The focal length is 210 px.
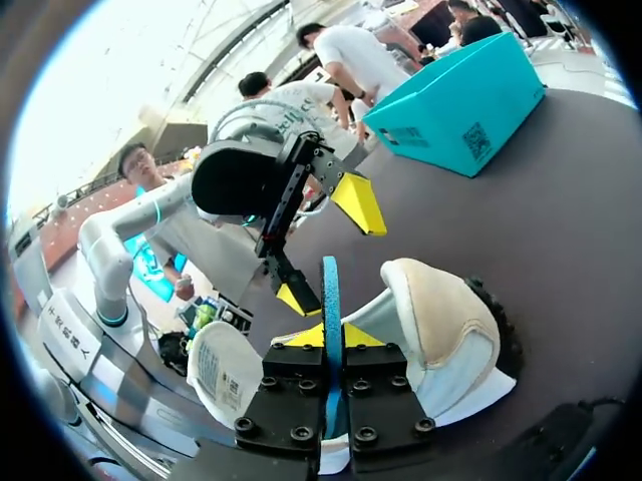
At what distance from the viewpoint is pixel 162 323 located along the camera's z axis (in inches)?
69.34

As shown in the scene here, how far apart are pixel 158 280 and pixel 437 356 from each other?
6.964 ft

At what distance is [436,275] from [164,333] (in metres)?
2.736

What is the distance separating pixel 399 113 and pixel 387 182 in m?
0.199

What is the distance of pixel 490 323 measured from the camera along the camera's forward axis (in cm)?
7.2

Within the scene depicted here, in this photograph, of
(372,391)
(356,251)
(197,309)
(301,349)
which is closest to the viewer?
(372,391)

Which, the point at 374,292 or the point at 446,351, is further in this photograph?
the point at 374,292

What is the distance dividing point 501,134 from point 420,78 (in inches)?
15.77

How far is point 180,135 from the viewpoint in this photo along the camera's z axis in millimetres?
3870

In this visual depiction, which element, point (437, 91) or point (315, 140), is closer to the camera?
point (315, 140)

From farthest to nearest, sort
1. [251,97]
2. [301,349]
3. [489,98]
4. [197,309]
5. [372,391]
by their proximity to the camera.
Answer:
[197,309] → [251,97] → [489,98] → [301,349] → [372,391]

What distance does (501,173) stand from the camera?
201 mm

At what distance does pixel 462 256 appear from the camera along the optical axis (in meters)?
0.193

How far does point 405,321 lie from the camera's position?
7.1 centimetres

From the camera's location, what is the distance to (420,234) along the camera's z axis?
269mm

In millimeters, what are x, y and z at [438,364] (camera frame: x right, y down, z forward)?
(39, 44, 64)

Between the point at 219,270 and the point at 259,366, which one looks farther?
the point at 219,270

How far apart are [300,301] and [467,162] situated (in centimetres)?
27.2

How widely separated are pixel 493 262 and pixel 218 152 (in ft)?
0.848

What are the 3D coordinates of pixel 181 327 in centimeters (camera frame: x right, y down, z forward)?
(-184.3, 96.2, 188.5)

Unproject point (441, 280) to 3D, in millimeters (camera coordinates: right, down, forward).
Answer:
(45, 14, 80)

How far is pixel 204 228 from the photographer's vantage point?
80.2 cm

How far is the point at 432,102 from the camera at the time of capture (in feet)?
0.625
